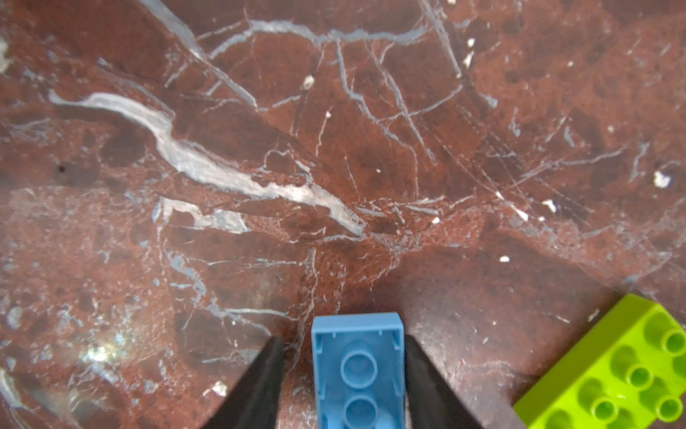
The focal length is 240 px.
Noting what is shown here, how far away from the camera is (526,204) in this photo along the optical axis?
92 millimetres

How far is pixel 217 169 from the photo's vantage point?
3.62 inches

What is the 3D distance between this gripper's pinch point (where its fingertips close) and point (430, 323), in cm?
3.8

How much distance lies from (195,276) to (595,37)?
0.563ft

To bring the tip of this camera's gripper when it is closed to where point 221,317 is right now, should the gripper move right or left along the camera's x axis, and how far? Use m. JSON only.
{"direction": "left", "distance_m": 0.048}

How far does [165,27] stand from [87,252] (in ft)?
0.28

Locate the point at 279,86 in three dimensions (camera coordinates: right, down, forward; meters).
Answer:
(-0.023, -0.044, 0.089)

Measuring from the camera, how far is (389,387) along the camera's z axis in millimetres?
87

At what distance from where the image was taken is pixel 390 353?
0.283 ft

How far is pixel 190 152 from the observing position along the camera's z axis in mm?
92

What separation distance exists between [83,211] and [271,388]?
9.6cm

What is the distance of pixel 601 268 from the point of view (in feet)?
0.31

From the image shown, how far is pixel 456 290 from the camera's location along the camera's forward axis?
9.5 cm

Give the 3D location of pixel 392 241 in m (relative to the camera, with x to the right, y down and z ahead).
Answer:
(0.020, 0.010, 0.094)

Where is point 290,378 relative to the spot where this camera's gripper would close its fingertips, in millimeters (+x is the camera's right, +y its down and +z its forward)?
(-20, 12, 5)

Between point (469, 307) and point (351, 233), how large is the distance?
2.17 inches

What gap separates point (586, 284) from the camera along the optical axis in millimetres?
95

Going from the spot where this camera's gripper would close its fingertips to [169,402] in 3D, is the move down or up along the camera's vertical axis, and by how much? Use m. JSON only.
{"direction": "down", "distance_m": 0.023}

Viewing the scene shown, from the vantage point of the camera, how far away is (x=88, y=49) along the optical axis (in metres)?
0.09

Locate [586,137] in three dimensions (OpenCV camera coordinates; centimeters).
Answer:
(9.2, -2.7, 9.0)

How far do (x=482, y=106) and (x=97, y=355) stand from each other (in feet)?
0.59

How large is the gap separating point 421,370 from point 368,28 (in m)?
0.11
